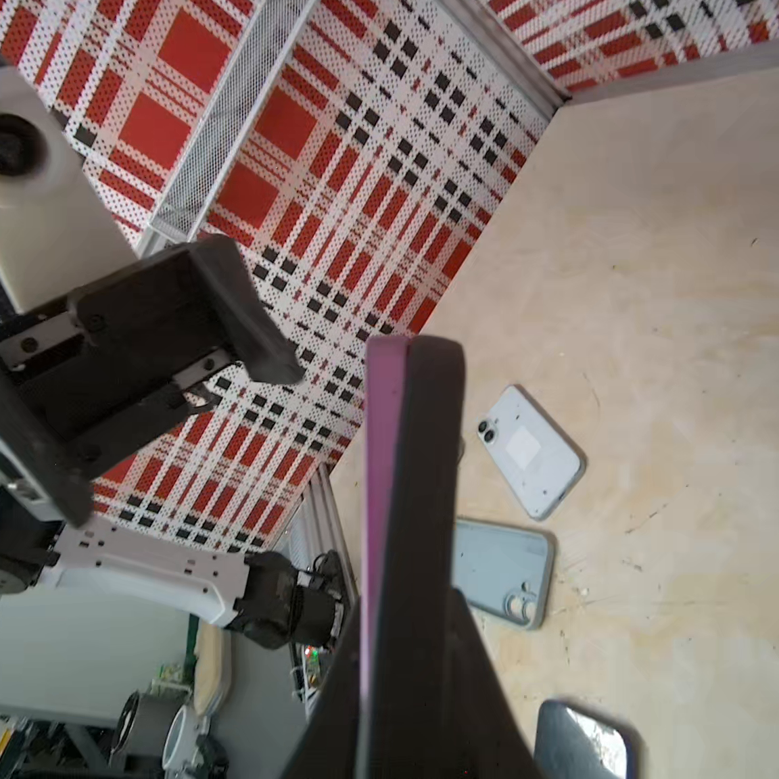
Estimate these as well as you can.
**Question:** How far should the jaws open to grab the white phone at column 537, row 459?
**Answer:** 7.2 centimetres.

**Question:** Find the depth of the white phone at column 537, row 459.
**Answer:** 44.7 centimetres.

